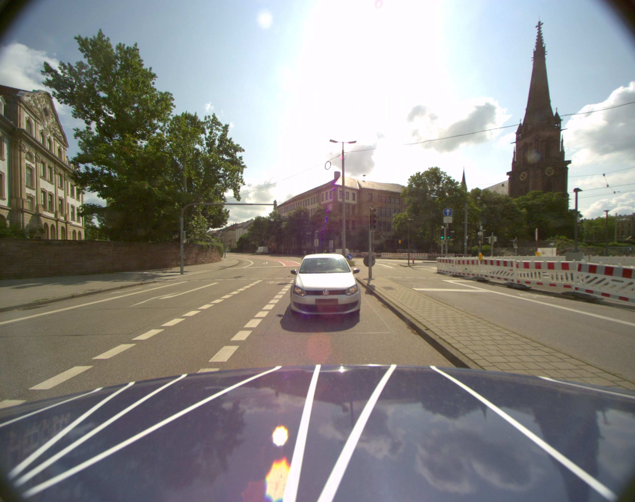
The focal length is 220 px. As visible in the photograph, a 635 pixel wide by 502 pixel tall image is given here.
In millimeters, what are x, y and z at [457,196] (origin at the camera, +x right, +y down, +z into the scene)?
(28890, -11880, 46304)

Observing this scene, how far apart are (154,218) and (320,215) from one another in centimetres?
3908

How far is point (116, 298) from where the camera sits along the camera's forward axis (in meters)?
8.65

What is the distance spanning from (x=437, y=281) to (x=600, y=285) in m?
7.12

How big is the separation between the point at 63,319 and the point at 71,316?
273 mm

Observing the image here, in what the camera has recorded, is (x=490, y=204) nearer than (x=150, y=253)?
No

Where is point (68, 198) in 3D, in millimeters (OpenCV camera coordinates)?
(-42146, -9155, 37494)

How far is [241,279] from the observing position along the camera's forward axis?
1362cm

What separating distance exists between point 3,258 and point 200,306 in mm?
14136

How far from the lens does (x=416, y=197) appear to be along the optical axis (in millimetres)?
49672

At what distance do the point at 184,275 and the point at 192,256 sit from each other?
804 cm

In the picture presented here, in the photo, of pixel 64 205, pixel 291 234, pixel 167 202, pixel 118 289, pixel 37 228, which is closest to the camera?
pixel 118 289

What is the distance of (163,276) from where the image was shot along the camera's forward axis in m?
15.7

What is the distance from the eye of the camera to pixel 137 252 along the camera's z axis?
17757 mm

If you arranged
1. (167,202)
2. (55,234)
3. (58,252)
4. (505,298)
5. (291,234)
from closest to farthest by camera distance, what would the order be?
(505,298), (58,252), (167,202), (55,234), (291,234)

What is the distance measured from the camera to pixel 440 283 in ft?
36.9

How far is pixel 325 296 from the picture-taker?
460cm

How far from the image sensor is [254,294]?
8633mm

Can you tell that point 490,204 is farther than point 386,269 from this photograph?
Yes

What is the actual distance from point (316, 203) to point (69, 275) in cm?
6013

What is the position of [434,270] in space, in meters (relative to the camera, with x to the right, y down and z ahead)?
(9.25, 1.39, 17.82)

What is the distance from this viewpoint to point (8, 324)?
569 centimetres
